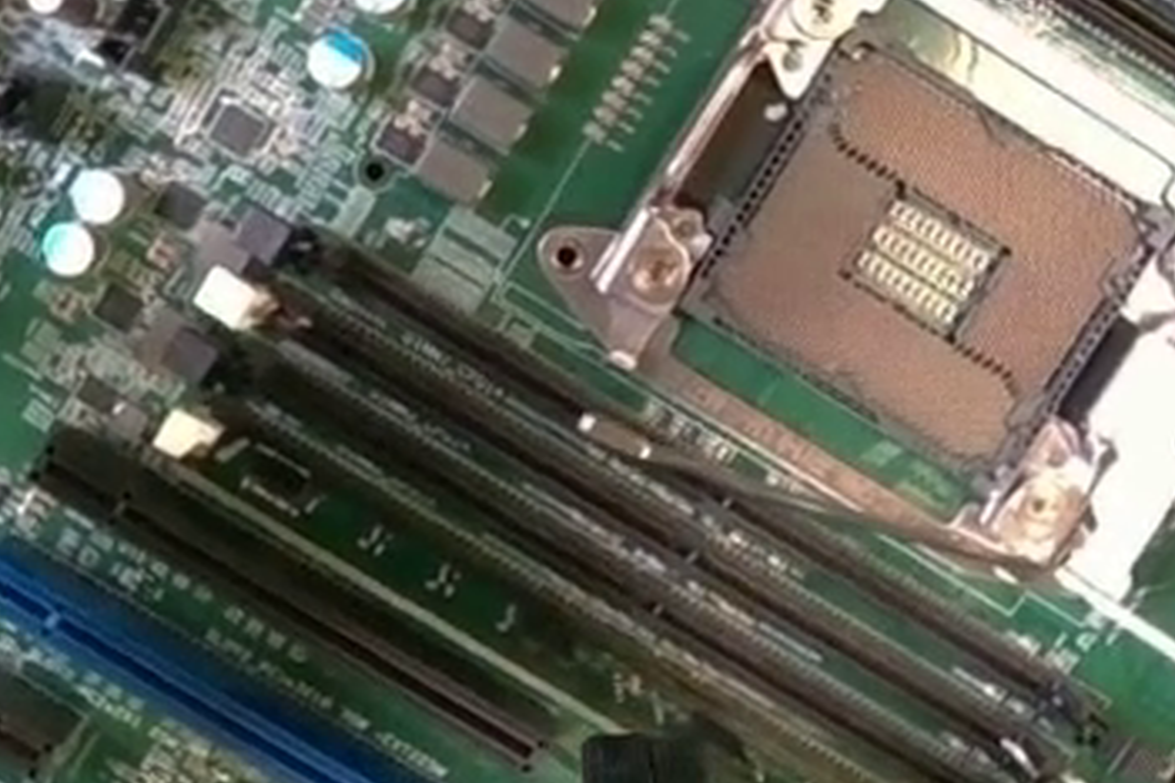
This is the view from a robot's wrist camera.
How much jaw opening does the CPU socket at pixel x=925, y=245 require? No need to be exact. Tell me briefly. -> 2 inches wide.
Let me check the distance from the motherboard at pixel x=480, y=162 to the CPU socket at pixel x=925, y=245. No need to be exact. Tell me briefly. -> Around 3 inches, point to point.
